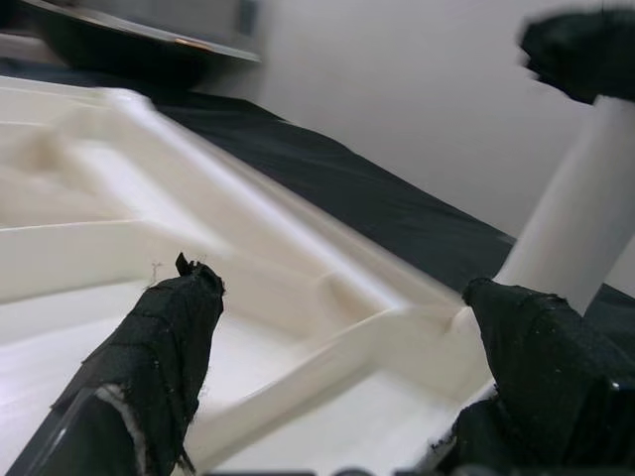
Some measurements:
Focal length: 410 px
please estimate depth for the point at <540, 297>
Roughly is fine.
The camera is 8 cm from the point at <540, 297>.
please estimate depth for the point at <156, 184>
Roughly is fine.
The camera is 32 cm from the point at <156, 184>.
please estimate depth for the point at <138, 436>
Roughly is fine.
The camera is 6 cm from the point at <138, 436>.
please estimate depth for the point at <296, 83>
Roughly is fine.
The camera is 85 cm from the point at <296, 83>.
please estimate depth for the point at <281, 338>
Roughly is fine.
The camera is 21 cm from the point at <281, 338>.
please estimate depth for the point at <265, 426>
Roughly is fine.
The camera is 16 cm from the point at <265, 426>.
